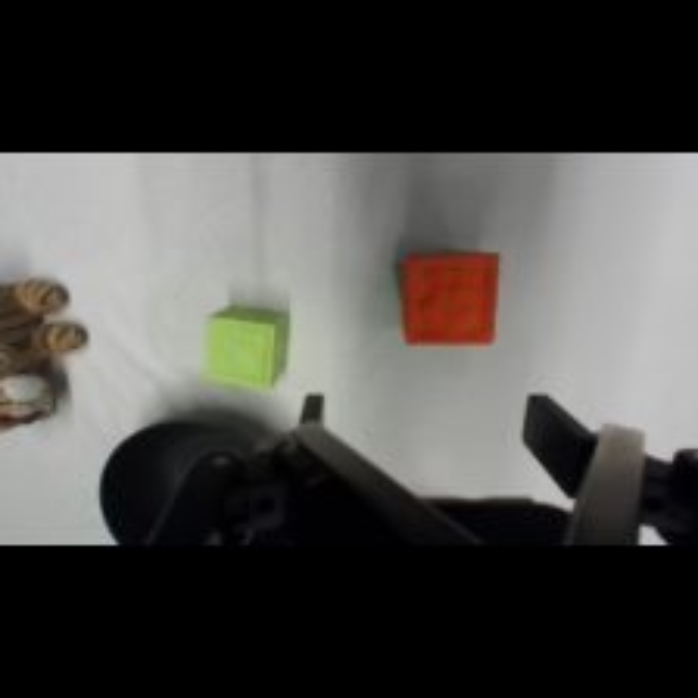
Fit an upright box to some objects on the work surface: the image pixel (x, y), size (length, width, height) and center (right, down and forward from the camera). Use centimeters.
green block: [244, 347]; [6.1, 6.0, 4.9]; [-8.4, -0.4, 32.8] cm

